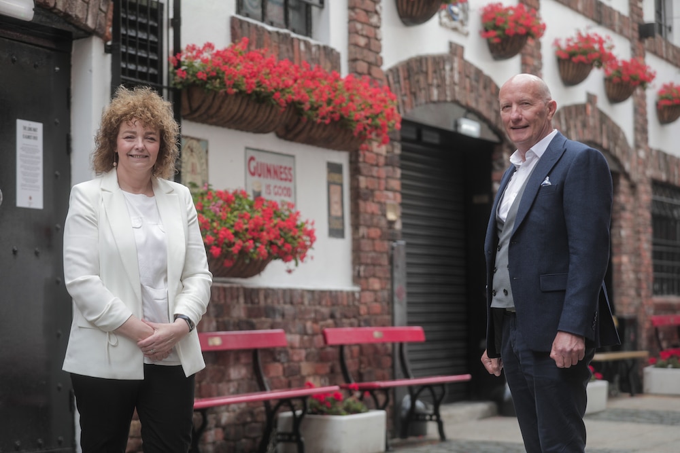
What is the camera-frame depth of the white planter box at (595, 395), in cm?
1082.8
